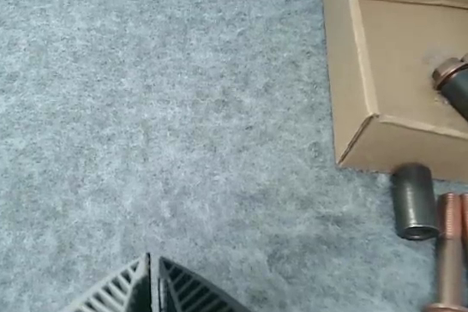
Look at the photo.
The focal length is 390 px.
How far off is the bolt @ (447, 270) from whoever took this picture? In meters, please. Maybe 0.164 m.
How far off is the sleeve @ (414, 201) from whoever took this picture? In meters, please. Maybe 0.176 m.
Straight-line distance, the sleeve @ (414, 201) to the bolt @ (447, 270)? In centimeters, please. I'd say 3.2 cm.
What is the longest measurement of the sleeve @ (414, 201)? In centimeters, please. Estimated 3.7 cm.
